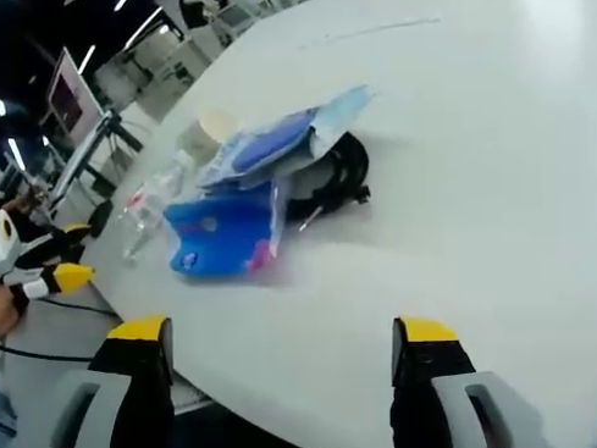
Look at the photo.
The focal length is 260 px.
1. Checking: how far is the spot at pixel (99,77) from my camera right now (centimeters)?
approx. 324.4 centimeters
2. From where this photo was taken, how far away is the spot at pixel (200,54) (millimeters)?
approx. 3323 millimeters
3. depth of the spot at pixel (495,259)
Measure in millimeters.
approx. 133 millimeters
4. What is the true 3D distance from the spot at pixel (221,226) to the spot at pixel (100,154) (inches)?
approx. 82.4 inches
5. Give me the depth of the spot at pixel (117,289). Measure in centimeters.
approx. 31.4 centimeters
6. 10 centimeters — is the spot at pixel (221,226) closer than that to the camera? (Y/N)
N
